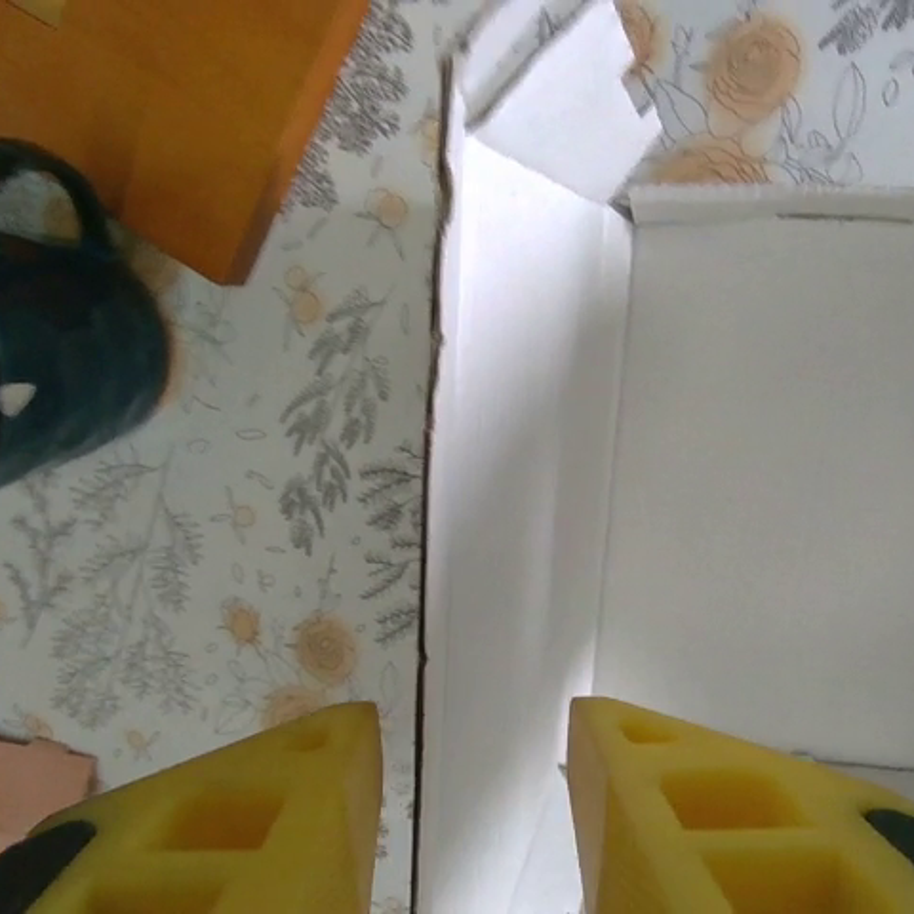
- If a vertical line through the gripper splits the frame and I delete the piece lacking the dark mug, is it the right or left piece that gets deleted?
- right
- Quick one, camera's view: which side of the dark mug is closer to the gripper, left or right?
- right
